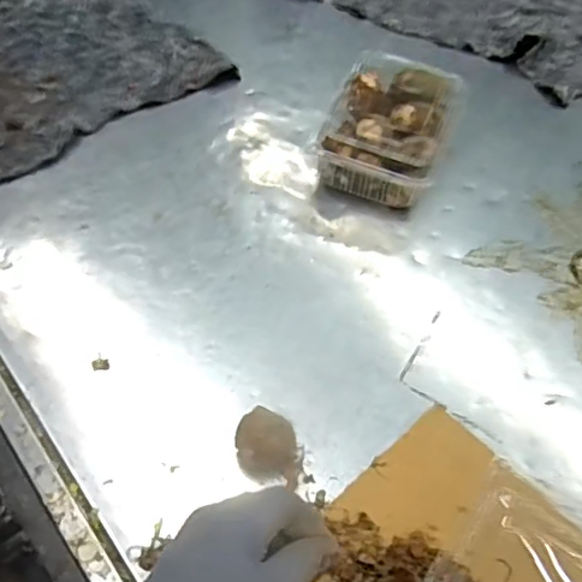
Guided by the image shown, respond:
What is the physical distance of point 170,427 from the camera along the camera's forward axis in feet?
1.790

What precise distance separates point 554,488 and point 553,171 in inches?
14.53

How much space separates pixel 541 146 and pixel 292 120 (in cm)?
28.8

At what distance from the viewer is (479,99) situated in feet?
2.667

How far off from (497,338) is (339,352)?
5.97 inches

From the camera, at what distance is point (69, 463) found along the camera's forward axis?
515 millimetres

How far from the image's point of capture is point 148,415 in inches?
21.63

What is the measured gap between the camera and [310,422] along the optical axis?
0.560 m

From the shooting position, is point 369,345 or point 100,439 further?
point 369,345

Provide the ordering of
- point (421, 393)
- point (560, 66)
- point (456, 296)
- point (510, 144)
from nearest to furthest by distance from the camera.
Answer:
point (421, 393)
point (456, 296)
point (510, 144)
point (560, 66)

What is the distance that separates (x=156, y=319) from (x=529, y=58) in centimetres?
58.7

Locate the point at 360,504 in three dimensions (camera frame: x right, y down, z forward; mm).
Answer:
(54, 167, 517)

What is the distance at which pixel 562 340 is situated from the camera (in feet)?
2.064

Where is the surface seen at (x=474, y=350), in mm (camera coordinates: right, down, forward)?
(169, 55, 621)

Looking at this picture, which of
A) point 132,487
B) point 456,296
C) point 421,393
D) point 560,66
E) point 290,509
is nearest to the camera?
point 290,509

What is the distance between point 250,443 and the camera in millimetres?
511

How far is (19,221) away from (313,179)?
302mm

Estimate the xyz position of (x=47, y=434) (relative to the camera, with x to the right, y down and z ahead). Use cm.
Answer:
(-19.7, 11.6, 52.8)

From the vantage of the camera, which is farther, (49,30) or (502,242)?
(49,30)

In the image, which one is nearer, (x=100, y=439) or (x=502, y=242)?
(x=100, y=439)

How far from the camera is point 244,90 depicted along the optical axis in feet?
2.567

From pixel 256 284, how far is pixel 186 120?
0.767ft

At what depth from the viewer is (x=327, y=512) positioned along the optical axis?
50.9cm
